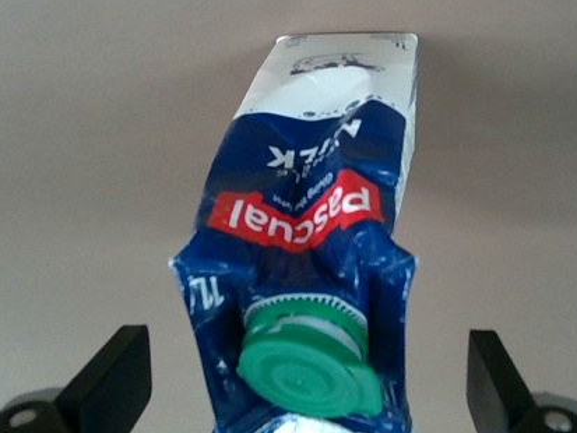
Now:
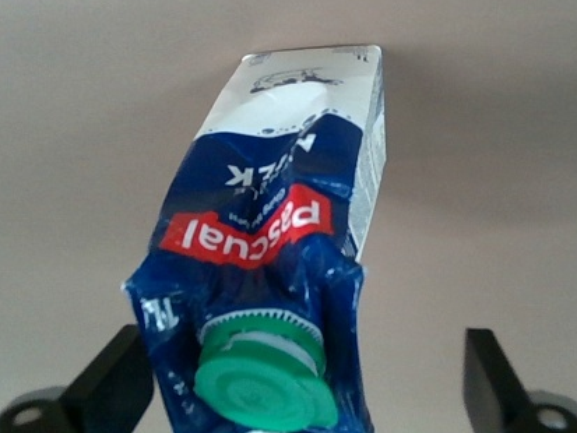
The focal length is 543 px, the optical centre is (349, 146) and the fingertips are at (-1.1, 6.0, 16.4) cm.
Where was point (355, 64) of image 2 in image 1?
[395, 52]
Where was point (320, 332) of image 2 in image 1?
[366, 320]
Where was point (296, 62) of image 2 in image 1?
[335, 46]
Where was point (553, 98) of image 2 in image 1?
out of view
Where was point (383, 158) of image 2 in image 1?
[412, 148]
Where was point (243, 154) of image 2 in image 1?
[284, 136]
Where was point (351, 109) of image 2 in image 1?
[394, 97]
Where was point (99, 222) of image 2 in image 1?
[123, 198]
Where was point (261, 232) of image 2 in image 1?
[306, 216]
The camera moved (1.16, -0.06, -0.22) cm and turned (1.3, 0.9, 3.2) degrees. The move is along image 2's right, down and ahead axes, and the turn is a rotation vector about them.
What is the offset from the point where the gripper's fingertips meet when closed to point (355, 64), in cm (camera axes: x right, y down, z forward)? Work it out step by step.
Same point in image 1: (395, 52)
Lens distortion: small
With the camera's turn undone = (395, 52) rotated by (-1.3, -0.9, -3.2) degrees = (381, 63)
Shift in x = 381 − 355 = 26 px
Pixels from centre = 381 − 349 = 32 px
Depth = (focal length × move right − pixels from centre × move ahead) / shift = (543 × 1.16 − 32 × (-0.22)) / 26 = (629.88 − (-7.04)) / 26 = 636.92 / 26 = 24.5 cm
Right of the camera = (x − centre x) × depth / focal length = (355 − 349) × 24.5 / 543 = 0.3 cm
Down from the camera = (y − centre y) × depth / focal length = (64 − 146) × 24.5 / 543 = -3.7 cm
Offset = (right, down, depth) − fingertips = (0.3, -3.7, 24.5) − (-1.1, 6.0, 16.4) = (1.4, -9.7, 8.1) cm
Would the fingertips close on that exact spot? no
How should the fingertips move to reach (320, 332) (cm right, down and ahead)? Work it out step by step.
Same point in image 1: (366, 320)
Lens distortion: small
With the camera's turn undone = (366, 320) rotated by (-1.3, -0.9, -3.2) degrees = (368, 333)
Shift in x = 368 − 320 = 48 px
Pixels from centre = 368 − 349 = 19 px
Depth = (focal length × move right − pixels from centre × move ahead) / shift = (543 × 1.16 − 19 × (-0.22)) / 48 = (629.88 − (-4.18)) / 48 = 634.06 / 48 = 13.2 cm
Right of the camera = (x − centre x) × depth / focal length = (320 − 349) × 13.2 / 543 = -0.7 cm
Down from the camera = (y − centre y) × depth / focal length = (332 − 146) × 13.2 / 543 = 4.5 cm
Offset = (right, down, depth) − fingertips = (-0.7, 4.5, 13.2) − (-1.1, 6.0, 16.4) = (0.4, -1.5, -3.2) cm
Would the fingertips close on that exact spot? maybe
